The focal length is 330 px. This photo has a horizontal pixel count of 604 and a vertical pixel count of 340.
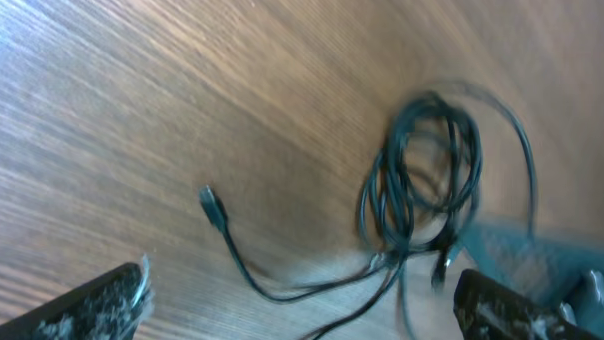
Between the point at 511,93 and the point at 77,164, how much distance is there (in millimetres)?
323

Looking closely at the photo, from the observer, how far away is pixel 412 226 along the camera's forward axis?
0.822ft

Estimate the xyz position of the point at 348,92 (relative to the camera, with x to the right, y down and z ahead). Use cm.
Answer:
(3.0, -5.0, 20.8)

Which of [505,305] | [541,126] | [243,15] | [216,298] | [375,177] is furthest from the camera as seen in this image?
[541,126]

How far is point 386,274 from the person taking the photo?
25.1 cm

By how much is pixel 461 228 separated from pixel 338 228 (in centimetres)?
12.9

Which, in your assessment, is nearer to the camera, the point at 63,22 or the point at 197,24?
the point at 63,22

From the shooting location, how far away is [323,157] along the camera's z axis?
20.8 cm

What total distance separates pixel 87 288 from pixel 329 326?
195mm

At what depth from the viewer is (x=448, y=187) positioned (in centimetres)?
26.5

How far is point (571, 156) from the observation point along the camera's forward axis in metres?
0.344

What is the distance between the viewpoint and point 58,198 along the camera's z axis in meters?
0.149

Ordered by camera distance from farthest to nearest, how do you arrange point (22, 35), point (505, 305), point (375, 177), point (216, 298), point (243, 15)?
point (375, 177), point (216, 298), point (243, 15), point (22, 35), point (505, 305)

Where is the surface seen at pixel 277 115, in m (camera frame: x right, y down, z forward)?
(-0.014, -0.032, 0.189)

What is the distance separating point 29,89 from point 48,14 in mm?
33

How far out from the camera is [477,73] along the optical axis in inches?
10.16

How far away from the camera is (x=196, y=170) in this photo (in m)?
0.175

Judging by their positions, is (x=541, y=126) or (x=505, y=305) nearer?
(x=505, y=305)

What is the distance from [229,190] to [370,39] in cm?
13.0

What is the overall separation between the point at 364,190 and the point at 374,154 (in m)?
0.026

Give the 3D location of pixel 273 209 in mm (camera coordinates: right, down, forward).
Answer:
(-17, 24, 198)

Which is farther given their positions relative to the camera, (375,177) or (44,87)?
(375,177)

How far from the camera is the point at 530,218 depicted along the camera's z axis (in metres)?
0.329
